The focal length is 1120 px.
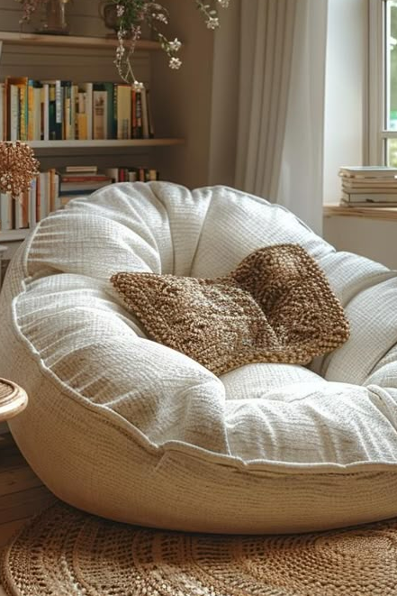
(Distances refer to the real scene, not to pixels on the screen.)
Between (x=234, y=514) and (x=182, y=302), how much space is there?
75cm

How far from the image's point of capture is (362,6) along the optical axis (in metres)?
4.23

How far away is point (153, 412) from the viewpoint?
2713 mm

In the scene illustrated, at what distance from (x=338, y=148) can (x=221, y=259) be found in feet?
3.01

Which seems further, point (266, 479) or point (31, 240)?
point (31, 240)

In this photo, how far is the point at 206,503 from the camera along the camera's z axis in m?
2.67

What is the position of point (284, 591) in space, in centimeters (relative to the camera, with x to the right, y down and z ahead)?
(19, 64, 247)

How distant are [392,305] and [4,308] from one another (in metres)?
1.14

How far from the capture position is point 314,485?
270cm

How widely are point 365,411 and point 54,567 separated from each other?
0.85 m

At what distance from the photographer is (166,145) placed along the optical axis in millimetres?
4550

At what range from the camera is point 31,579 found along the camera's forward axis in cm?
258

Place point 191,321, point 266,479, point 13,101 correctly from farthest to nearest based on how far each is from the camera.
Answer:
point 13,101, point 191,321, point 266,479

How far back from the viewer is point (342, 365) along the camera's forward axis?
10.8ft

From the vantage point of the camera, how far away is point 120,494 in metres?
2.72

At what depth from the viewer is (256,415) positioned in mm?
2733

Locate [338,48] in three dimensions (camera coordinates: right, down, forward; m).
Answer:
(0.53, -0.94, 4.15)

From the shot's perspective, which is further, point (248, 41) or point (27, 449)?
point (248, 41)

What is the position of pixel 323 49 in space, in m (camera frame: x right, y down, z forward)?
(0.45, -0.90, 3.99)

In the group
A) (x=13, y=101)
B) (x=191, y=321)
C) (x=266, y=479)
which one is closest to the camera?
(x=266, y=479)

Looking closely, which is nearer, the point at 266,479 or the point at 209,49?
the point at 266,479

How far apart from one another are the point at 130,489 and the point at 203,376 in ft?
1.10

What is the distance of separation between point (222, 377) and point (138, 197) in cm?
77
